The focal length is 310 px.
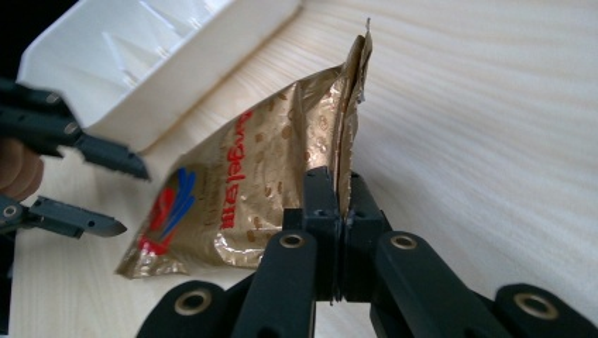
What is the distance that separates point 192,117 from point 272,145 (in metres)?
0.168

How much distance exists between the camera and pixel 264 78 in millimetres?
254

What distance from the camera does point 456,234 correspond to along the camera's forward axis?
0.129 m

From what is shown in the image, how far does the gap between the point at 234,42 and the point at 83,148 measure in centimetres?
14.5

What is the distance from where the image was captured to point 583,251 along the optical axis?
4.26 inches

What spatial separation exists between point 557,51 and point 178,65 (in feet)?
0.796

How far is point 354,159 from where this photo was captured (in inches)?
6.79

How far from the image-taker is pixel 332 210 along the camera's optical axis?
3.15 inches

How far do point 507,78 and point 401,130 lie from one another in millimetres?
57

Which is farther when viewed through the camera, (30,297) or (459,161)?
(30,297)

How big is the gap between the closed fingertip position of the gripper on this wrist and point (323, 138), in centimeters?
2.0

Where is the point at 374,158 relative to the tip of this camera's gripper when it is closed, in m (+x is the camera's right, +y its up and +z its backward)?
(0.033, 0.014, -0.054)

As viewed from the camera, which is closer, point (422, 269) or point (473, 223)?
point (422, 269)

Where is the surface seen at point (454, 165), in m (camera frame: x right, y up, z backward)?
(0.075, 0.002, -0.145)

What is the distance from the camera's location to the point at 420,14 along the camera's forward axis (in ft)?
0.679

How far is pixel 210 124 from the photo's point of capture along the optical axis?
25.6cm

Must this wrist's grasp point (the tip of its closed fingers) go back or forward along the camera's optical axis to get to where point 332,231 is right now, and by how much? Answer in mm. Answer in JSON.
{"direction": "back", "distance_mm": 35}

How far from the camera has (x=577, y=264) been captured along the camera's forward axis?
0.107m

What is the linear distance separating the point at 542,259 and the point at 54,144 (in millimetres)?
259

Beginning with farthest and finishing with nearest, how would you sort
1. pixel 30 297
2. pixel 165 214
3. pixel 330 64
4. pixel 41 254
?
1. pixel 41 254
2. pixel 30 297
3. pixel 330 64
4. pixel 165 214

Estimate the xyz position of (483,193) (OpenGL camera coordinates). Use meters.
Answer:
(0.081, -0.010, -0.133)

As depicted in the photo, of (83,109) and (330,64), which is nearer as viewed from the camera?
(330,64)

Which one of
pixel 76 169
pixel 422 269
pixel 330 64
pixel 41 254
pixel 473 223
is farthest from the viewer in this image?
pixel 76 169

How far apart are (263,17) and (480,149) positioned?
20.5 cm

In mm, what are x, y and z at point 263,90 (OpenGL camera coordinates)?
(-28, 64, -246)

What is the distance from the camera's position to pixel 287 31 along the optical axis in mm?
277

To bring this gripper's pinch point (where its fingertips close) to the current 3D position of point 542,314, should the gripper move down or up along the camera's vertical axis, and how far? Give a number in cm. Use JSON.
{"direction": "down", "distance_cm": 1.7}
